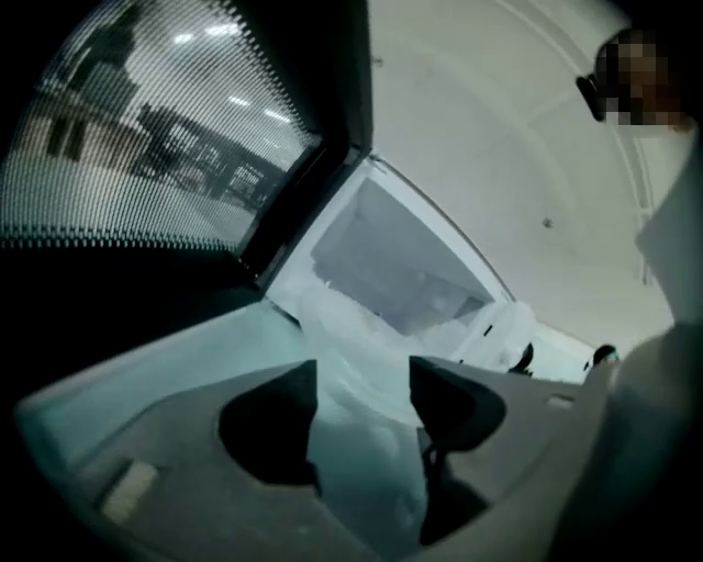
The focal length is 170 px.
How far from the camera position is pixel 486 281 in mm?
224

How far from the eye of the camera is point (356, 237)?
0.46 meters

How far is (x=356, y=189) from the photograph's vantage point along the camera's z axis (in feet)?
0.67

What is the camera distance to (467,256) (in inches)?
8.51

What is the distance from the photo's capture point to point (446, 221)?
0.21m

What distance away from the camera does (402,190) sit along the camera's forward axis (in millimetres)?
199

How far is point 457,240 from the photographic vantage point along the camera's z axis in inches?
8.34

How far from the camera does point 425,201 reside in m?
0.20

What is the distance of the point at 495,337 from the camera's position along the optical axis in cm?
24.4
